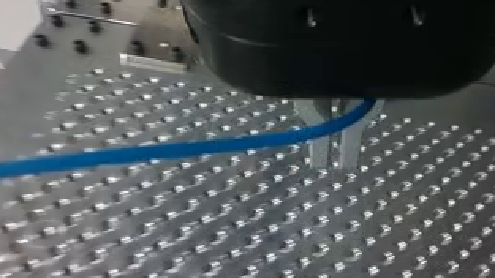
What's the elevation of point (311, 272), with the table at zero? Its height is 0.000 m.
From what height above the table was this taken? The camera is at 0.238 m.
